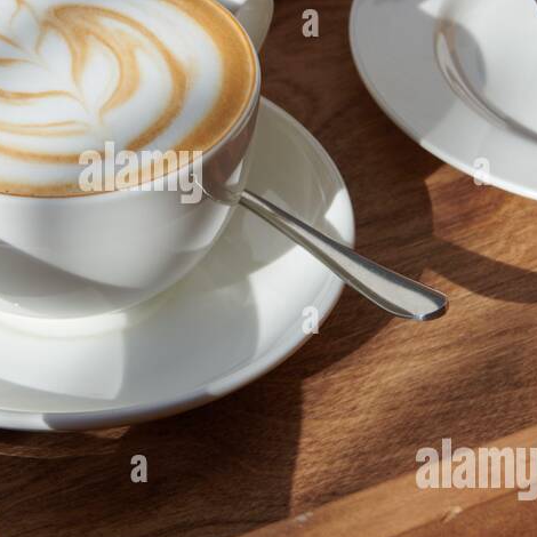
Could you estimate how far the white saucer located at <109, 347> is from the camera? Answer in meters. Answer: 0.640 meters
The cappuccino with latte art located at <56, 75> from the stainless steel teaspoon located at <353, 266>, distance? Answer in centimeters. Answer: 9.6 centimeters
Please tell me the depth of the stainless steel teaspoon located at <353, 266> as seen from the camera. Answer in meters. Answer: 0.642 meters
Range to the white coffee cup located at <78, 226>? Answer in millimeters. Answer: 603 millimeters
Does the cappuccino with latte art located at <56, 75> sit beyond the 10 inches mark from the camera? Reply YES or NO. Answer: YES
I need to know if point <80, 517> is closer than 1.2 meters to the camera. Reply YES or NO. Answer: YES
